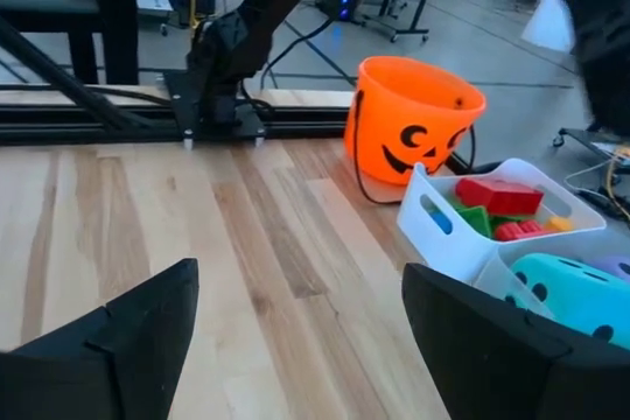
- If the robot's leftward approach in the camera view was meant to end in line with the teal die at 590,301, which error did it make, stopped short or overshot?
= overshot
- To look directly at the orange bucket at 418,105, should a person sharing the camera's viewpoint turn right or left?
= right
